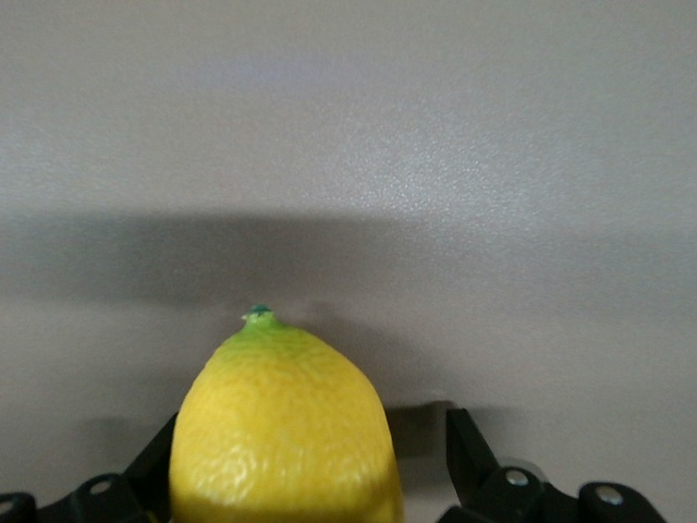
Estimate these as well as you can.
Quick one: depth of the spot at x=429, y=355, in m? 0.146 meters.
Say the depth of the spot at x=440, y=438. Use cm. 14.9 centimeters.
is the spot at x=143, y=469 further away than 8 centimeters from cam Yes.
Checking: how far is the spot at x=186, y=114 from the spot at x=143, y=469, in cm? 10.6 centimeters.
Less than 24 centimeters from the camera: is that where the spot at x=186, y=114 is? Yes.
